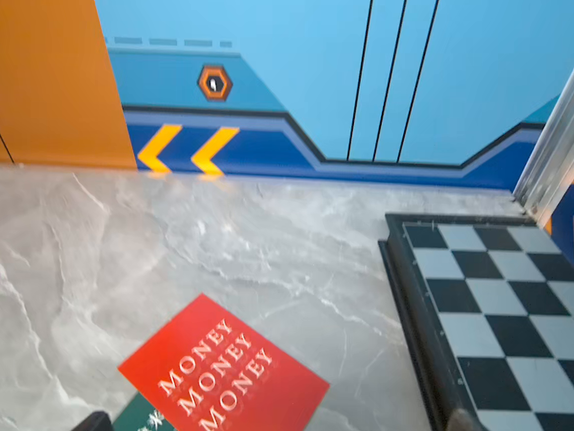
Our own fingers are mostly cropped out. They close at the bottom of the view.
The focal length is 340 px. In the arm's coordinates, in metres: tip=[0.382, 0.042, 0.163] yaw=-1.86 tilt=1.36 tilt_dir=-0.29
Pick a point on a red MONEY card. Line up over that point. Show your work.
Red MONEY card: pixel (223, 395)
Spot straight below the gripper: below the picture
Gap right in the picture ≈ -0.043 m
Gap up in the picture ≈ 0.087 m
Picture right, in the arm's axes = (cos(yaw), sin(yaw)) = (cos(-1.86), sin(-1.86)) = (-0.285, -0.958)
Picture up, in the arm's axes = (-sin(yaw), cos(yaw)) = (0.958, -0.285)
Move = gap right · picture right + gap up · picture up = -0.043 · (-0.285, -0.958) + 0.087 · (0.958, -0.285) = (0.096, 0.016) m
New position = tip + move = (0.382, 0.042) + (0.096, 0.016) = (0.478, 0.058) m
Distance to move = √(0.096² + 0.016²) = 0.097 m
Lined up to begin with (within 0.02 m)? 0.097 ≥ 0.02, so no
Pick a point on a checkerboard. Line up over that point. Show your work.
Checkerboard: pixel (538, 359)
Spot straight below the gripper: below the picture
Gap right in the picture ≈ 0.184 m
Gap up in the picture ≈ 0.097 m
Picture right, in the arm's axes = (cos(yaw), sin(yaw)) = (cos(-1.86), sin(-1.86)) = (-0.285, -0.958)
Picture up, in the arm's axes = (-sin(yaw), cos(yaw)) = (0.958, -0.285)
Move = gap right · picture right + gap up · picture up = 0.184 · (-0.285, -0.958) + 0.097 · (0.958, -0.285) = (0.040, -0.204) m
New position = tip + move = (0.382, 0.042) + (0.040, -0.204) = (0.422, -0.162) m
Distance to move = √(0.040² + (-0.204)²) = 0.208 m
Lined up to begin with (within 0.02 m)? 0.208 ≥ 0.02, so no
